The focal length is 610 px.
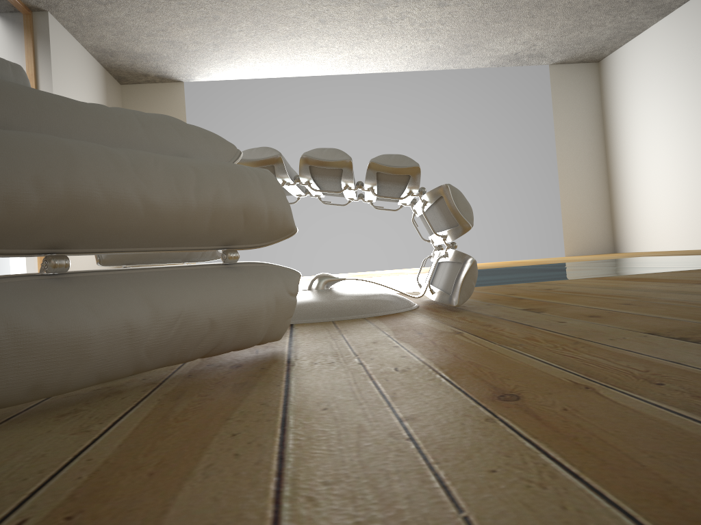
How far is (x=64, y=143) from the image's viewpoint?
0.65 metres

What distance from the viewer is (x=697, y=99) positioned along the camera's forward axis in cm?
593

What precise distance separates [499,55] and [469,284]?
6.42m

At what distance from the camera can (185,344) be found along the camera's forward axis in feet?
2.54

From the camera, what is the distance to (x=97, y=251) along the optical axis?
72cm

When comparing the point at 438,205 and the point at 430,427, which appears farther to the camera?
the point at 438,205

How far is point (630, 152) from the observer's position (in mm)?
7171

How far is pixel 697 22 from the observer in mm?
5863

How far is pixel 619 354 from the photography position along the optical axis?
728mm

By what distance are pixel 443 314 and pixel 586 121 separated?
7147mm

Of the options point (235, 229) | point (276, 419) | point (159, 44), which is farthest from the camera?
point (159, 44)

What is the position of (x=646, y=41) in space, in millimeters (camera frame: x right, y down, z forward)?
(3269, -2244, 6700)

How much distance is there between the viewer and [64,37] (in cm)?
549

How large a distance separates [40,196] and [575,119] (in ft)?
26.0

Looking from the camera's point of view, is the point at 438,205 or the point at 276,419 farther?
the point at 438,205

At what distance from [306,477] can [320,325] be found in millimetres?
961

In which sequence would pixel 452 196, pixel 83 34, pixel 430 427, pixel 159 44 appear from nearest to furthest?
pixel 430 427 < pixel 452 196 < pixel 83 34 < pixel 159 44

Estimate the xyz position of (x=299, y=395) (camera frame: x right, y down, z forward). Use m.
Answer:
(-0.05, 0.16, 0.63)

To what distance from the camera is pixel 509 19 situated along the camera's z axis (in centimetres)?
610

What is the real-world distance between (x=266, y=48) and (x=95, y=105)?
19.3 feet

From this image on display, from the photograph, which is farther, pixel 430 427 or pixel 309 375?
pixel 309 375

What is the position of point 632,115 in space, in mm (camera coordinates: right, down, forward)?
(3290, -1506, 7069)

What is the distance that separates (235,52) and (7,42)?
232 cm
